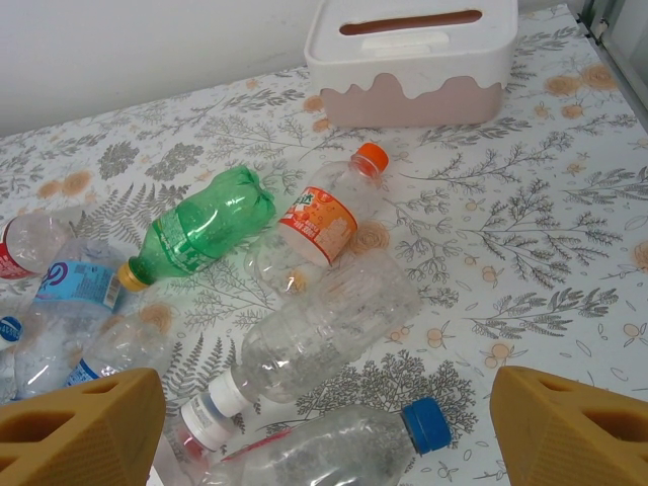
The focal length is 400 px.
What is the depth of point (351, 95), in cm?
39.1
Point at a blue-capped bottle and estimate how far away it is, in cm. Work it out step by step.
Position in the image: (358, 444)
Edges: (223, 460), (450, 437)
Size in pixels = √((450 - 223)² + (460 - 437)²) = 228 px
Real size ≈ 14.4 cm
Distance = focal length · real size / size in pixels = 400 · 14.4 / 228 = 25.3 cm
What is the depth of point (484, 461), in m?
0.260
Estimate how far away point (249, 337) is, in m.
0.282
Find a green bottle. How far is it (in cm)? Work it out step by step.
Position in the image: (192, 235)
Edges: (124, 285), (260, 187)
Size in pixels = √((260 - 124)² + (285 - 187)²) = 168 px
Real size ≈ 15.9 cm
Distance = focal length · real size / size in pixels = 400 · 15.9 / 168 = 37.9 cm
